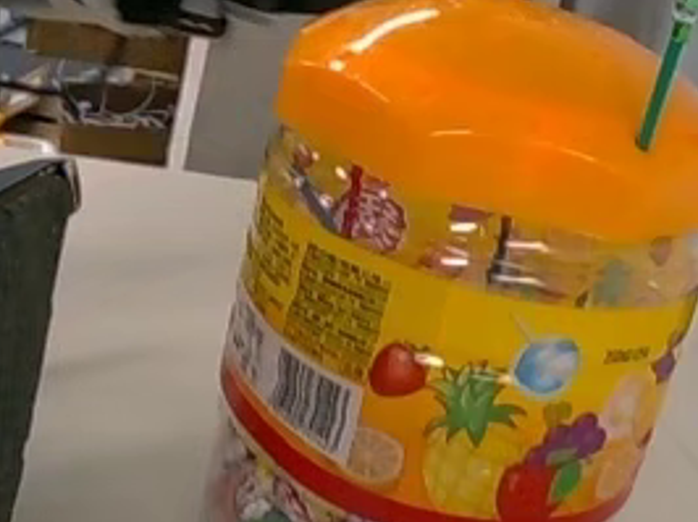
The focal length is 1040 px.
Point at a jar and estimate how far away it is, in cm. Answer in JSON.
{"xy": [471, 289], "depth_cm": 28.5}
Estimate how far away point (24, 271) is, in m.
0.09
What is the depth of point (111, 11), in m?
0.43
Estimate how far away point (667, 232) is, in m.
0.29
